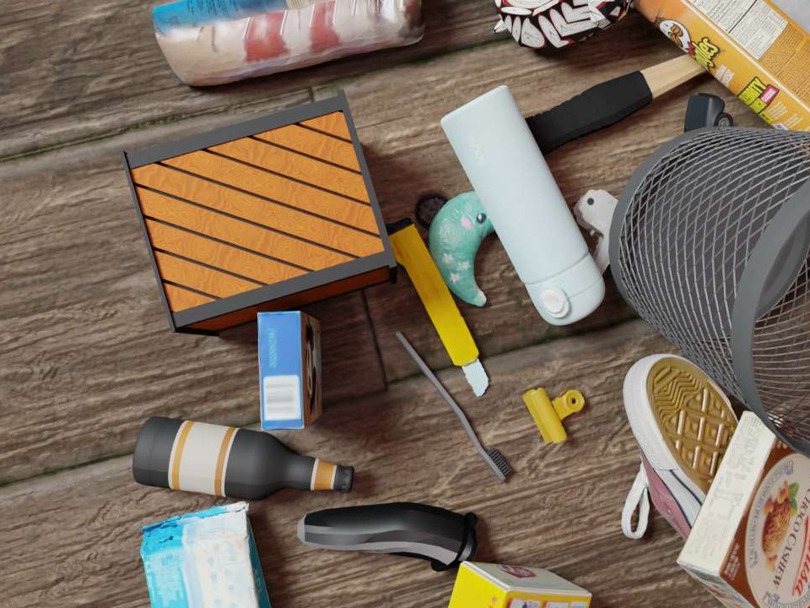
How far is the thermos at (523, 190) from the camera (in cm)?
67.1
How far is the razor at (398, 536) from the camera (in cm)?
68.0
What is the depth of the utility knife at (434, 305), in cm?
69.9
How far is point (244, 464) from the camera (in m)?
0.641
